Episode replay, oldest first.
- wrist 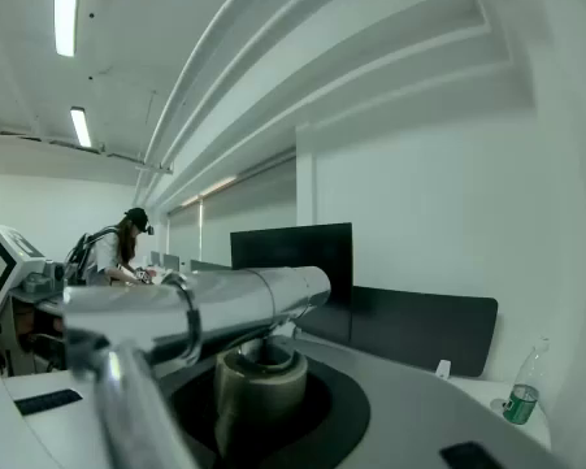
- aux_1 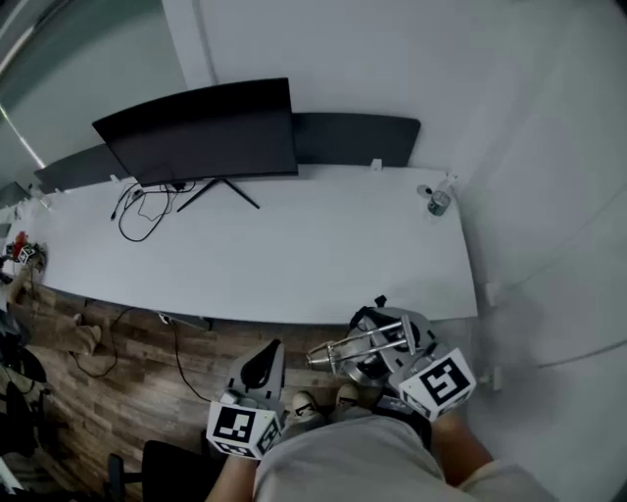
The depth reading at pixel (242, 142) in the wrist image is 4.3 feet.
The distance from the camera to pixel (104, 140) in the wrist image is 7.8 feet.
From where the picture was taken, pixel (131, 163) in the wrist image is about 9.9 feet away.
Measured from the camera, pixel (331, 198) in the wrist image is 2.8 feet away.
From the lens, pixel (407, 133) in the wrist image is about 2.1 feet away.
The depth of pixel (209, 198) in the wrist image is 6.8 feet.
